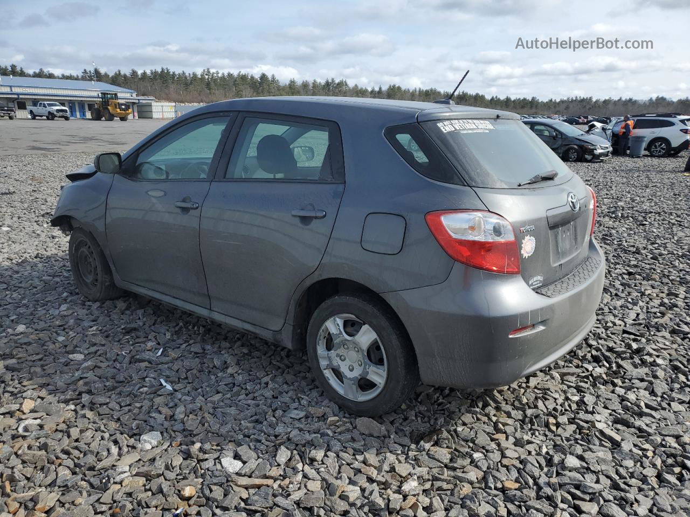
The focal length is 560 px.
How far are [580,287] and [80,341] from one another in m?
3.45

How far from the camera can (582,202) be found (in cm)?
334

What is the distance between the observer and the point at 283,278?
326cm

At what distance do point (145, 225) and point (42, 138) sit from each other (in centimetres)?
2707

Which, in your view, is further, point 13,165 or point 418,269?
point 13,165

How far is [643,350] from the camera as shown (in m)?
4.06

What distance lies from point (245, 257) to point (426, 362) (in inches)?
51.4

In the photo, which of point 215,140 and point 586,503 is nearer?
point 586,503

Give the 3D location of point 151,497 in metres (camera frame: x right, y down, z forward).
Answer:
(-0.89, 1.10, 2.55)

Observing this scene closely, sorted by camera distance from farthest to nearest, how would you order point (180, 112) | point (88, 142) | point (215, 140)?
point (180, 112)
point (88, 142)
point (215, 140)

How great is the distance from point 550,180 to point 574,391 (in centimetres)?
135

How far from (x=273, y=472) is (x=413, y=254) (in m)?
1.28

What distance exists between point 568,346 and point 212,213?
89.7 inches

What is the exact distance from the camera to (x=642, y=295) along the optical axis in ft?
17.1

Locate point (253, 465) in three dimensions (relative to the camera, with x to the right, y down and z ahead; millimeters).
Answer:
(-461, 1040, 2793)

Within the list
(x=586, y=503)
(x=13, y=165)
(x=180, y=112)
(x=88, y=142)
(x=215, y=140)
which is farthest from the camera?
(x=180, y=112)

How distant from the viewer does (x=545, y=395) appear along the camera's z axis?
11.3ft

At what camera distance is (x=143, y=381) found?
3.59 metres

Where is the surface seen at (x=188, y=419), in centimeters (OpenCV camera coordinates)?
(-89, 92, 316)

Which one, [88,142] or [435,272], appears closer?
[435,272]

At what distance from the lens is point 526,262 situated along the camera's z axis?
276 cm

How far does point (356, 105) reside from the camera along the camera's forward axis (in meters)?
3.19

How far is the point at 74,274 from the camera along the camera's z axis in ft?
16.4
